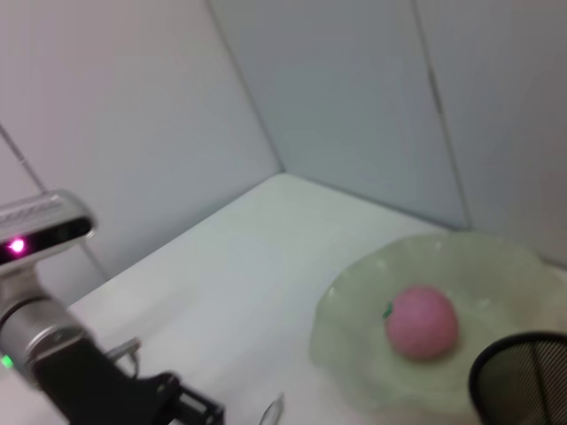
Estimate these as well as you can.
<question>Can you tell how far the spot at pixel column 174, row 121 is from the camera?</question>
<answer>about 84.5 cm</answer>
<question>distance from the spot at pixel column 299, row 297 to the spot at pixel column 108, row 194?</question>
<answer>about 38.1 cm</answer>
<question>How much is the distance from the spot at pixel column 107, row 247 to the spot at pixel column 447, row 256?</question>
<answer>about 56.2 cm</answer>
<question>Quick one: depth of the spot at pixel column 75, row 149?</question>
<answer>about 79.9 cm</answer>
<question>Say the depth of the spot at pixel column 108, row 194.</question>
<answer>about 84.3 cm</answer>
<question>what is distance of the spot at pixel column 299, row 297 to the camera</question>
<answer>about 63.8 cm</answer>
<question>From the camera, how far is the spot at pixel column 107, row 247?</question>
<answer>about 87.2 cm</answer>
